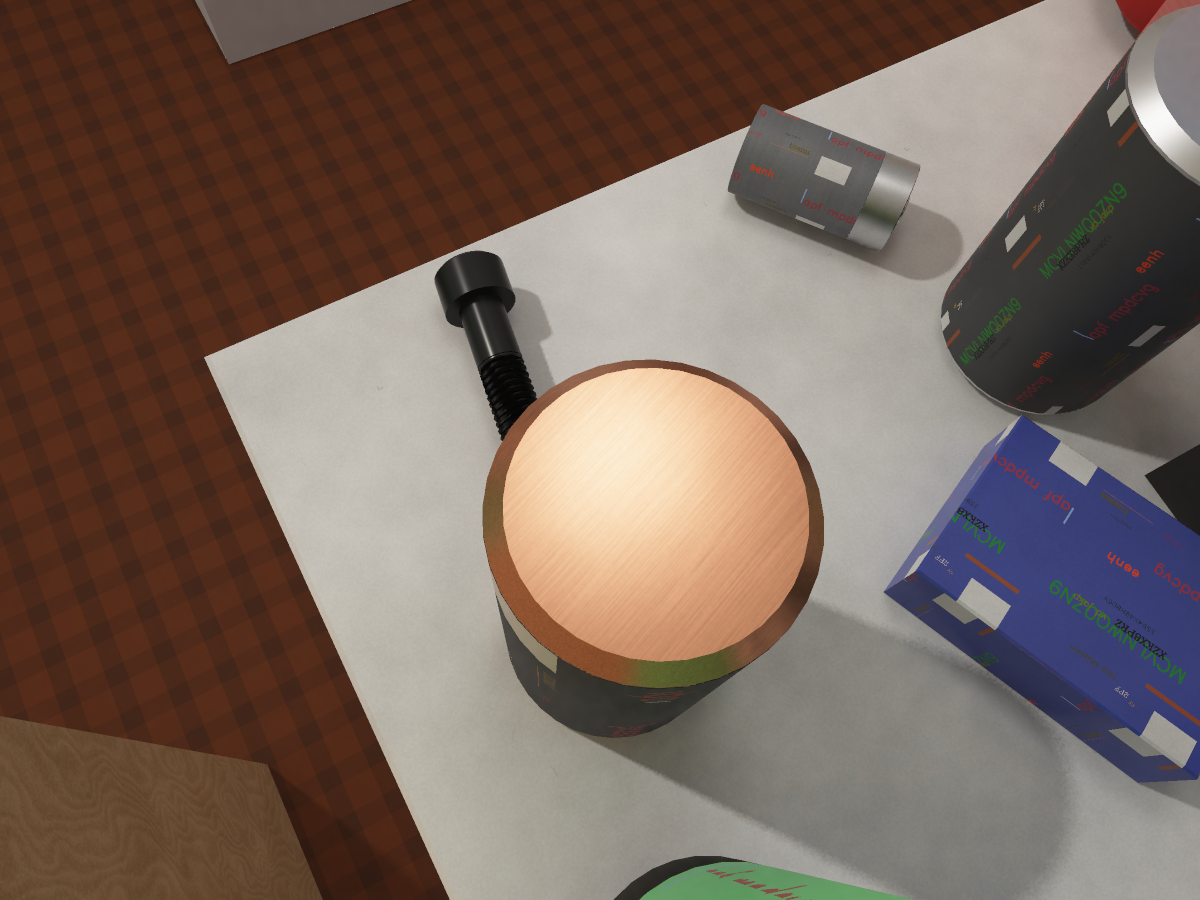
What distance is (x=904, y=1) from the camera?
150.3 cm

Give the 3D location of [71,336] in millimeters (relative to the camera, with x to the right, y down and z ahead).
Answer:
(-695, -149, 1189)

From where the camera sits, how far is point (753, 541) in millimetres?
169

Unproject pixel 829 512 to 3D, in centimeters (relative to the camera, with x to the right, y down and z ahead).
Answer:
(7.7, 2.1, 30.2)

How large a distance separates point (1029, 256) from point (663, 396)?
0.502 ft

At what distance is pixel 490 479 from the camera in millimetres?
174

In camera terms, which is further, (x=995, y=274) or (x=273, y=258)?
(x=273, y=258)

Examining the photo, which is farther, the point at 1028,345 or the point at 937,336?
the point at 937,336

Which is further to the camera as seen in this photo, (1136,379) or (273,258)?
(273,258)

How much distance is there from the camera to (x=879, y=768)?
27.2 centimetres

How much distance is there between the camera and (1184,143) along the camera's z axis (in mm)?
212

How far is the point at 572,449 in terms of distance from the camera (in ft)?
0.569

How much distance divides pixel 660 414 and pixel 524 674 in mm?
90

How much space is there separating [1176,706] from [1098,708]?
22mm

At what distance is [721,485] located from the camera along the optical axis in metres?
0.172

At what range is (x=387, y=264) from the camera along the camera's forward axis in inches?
49.49

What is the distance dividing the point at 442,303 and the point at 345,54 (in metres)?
1.269
